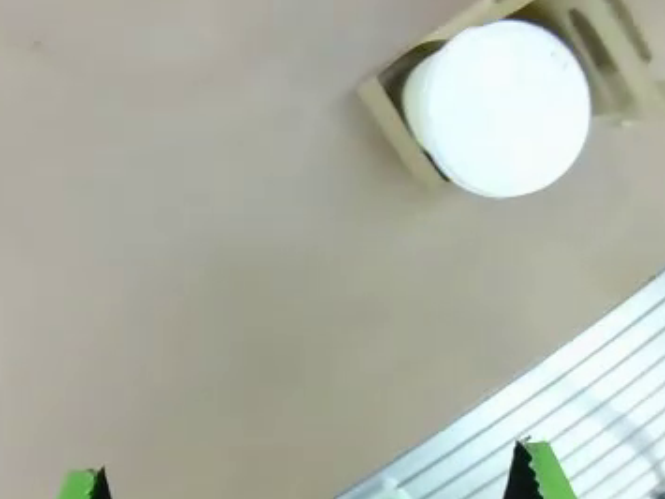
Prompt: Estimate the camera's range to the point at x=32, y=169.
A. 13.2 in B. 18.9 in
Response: B

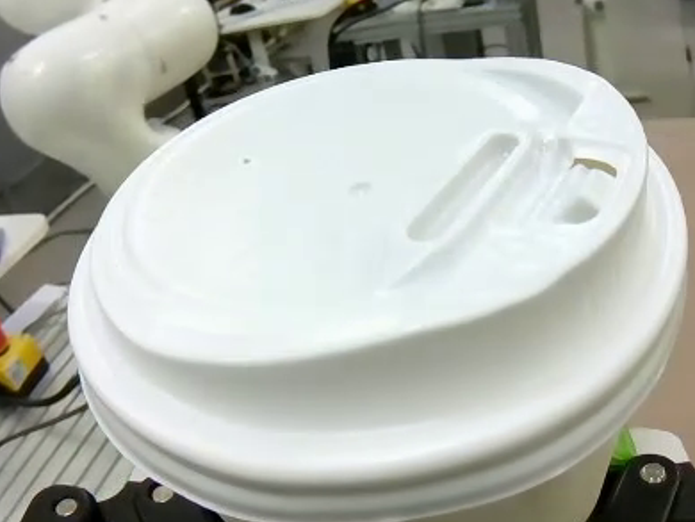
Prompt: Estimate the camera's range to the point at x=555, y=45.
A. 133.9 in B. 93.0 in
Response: A

